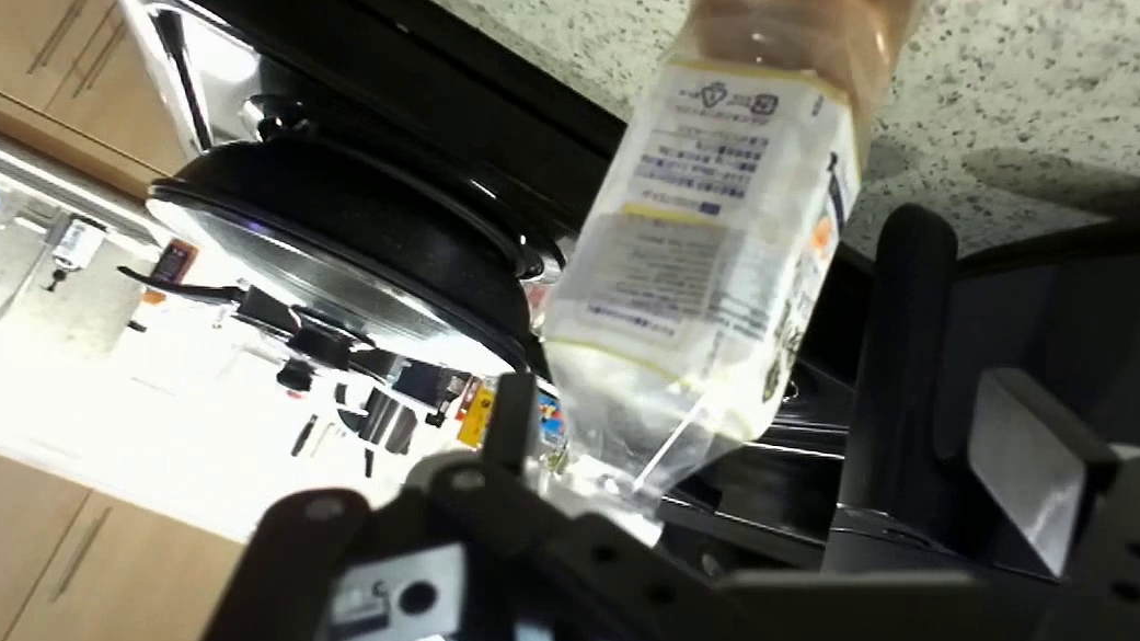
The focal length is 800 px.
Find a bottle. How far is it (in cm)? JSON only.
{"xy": [682, 298], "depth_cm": 18.8}
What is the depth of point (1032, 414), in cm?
14.0
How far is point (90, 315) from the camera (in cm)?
219.6
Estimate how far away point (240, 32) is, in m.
0.376
